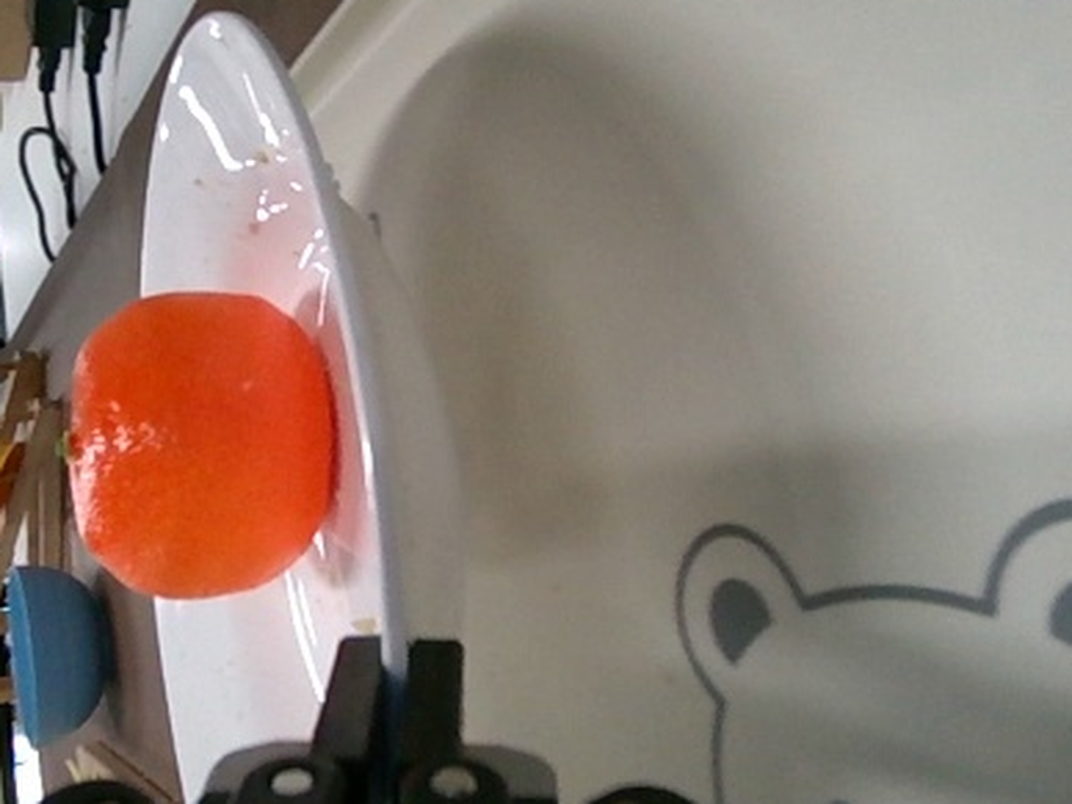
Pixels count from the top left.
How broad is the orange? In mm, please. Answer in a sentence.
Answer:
To grasp the orange, the gripper must open about 57 mm.
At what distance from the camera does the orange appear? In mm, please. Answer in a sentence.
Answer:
The camera's distance to the orange comes out to 231 mm.
